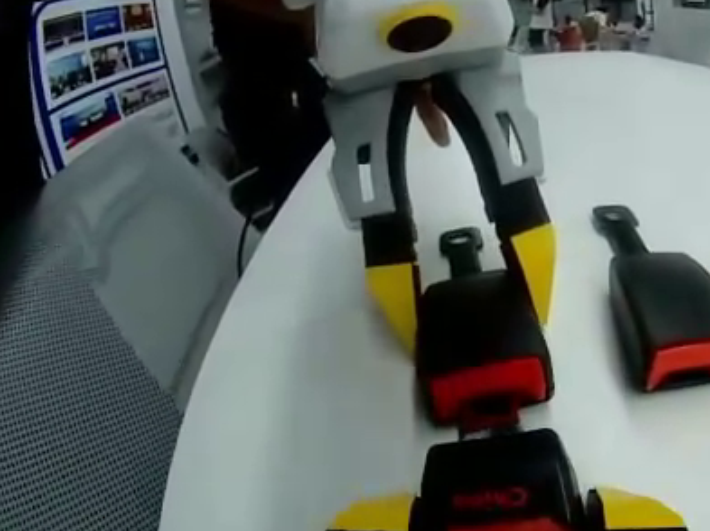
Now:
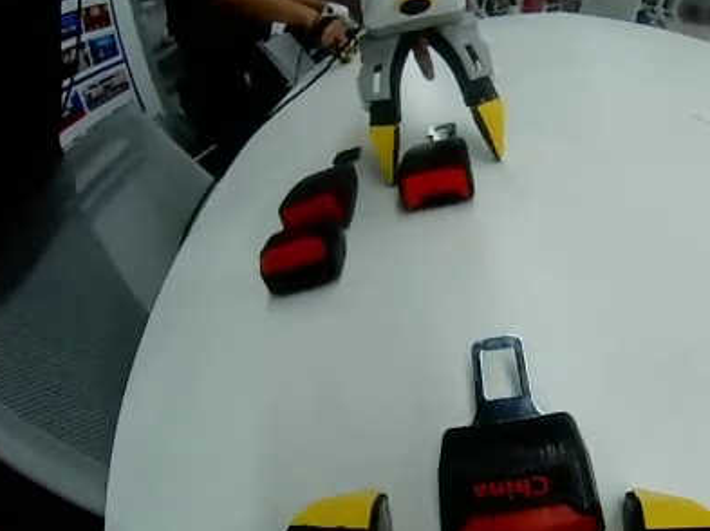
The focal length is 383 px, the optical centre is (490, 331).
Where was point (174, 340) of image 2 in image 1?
out of view
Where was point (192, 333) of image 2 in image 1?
out of view
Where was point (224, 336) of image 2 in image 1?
out of view
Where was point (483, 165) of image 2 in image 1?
hidden
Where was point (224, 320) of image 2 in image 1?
out of view
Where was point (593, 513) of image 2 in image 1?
on the gripper
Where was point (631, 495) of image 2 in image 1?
on the gripper
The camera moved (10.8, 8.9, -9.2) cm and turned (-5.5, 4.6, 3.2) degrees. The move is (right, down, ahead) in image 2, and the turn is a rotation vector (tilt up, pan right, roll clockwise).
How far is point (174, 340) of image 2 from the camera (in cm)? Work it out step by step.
Match in image 1: out of view, so can't triangulate
Depth ≈ 21.1 cm
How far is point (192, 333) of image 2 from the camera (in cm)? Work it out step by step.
Match in image 1: out of view, so can't triangulate
Depth ≈ 21.2 cm
